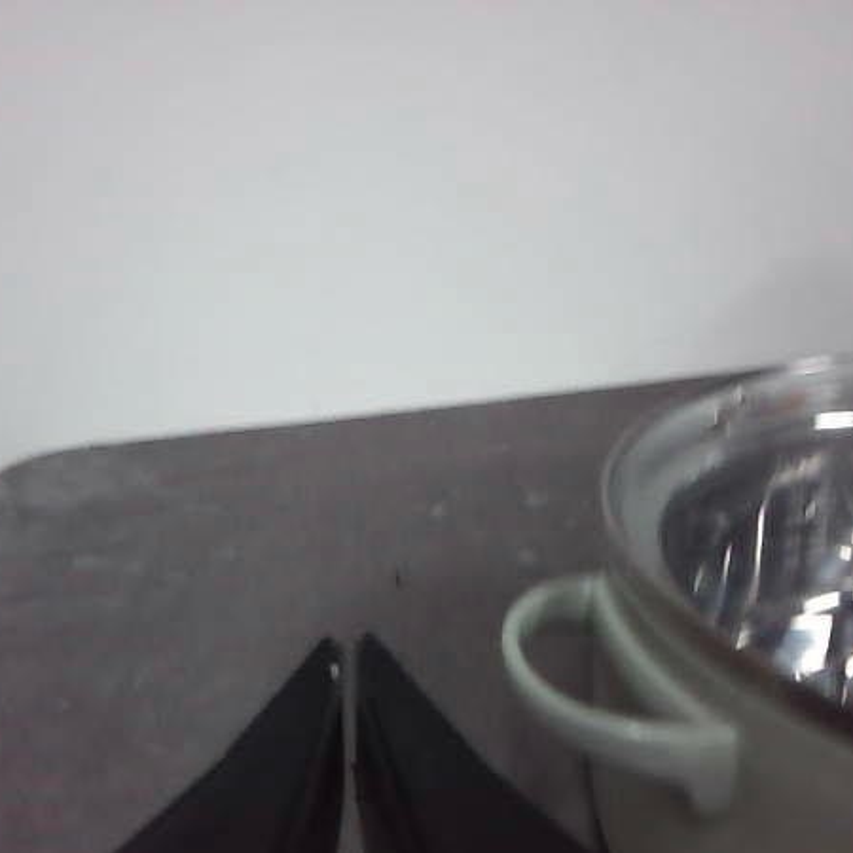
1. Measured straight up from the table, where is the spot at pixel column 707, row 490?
12.6 cm
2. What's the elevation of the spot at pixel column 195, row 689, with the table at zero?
0.0 cm
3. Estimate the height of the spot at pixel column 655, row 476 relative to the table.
13.7 cm
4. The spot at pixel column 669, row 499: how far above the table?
13.1 cm
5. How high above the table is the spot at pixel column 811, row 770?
12.9 cm
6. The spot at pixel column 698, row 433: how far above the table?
14.1 cm
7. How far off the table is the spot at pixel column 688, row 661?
13.5 cm
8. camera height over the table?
26.9 cm
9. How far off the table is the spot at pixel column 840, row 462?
12.0 cm
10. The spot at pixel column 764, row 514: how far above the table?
11.0 cm
